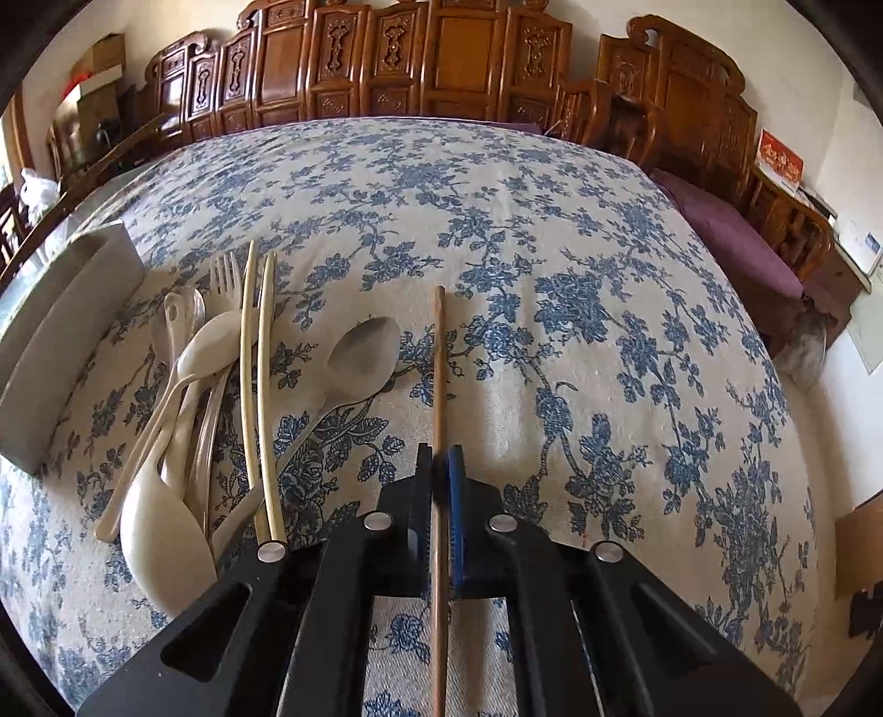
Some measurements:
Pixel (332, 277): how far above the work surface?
0 mm
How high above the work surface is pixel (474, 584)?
46 mm
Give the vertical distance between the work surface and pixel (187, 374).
17 mm
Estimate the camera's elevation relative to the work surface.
127 mm
